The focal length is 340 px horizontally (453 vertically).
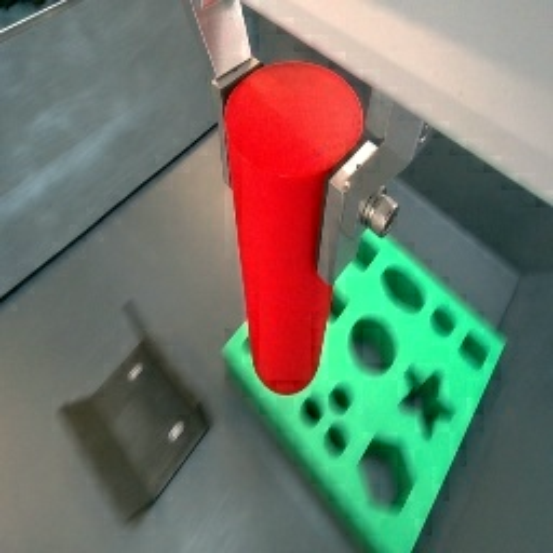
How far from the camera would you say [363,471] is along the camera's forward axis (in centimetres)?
36.7

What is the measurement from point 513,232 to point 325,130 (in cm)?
46.6

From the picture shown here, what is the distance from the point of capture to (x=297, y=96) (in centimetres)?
12.5

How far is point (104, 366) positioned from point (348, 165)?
393mm

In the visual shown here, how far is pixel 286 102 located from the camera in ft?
0.40

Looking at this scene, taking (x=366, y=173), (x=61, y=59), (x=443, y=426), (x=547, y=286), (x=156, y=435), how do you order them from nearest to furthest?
(x=366, y=173), (x=443, y=426), (x=156, y=435), (x=547, y=286), (x=61, y=59)

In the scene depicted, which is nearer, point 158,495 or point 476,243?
point 158,495

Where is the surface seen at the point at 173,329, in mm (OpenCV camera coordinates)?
(-123, 51, 432)

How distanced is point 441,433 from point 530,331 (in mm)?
173

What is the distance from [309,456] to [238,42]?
0.930 feet

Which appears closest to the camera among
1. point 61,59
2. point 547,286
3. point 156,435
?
point 156,435

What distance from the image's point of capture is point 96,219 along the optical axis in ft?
1.61

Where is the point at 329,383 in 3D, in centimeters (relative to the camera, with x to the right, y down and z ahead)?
(6.3, 8.5, 35.7)

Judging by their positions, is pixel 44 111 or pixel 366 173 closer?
pixel 366 173

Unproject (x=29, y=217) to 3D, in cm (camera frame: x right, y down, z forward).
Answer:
(-32.6, -6.0, 45.2)

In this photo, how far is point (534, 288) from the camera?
1.470ft

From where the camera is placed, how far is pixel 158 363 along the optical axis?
389mm

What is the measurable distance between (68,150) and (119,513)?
37.1cm

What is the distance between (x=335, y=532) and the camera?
344mm

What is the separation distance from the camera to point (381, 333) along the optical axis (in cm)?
39.9

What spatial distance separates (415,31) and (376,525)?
0.32m

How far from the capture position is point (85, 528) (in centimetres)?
33.9

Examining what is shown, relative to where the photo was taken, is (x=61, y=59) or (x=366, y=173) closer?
(x=366, y=173)
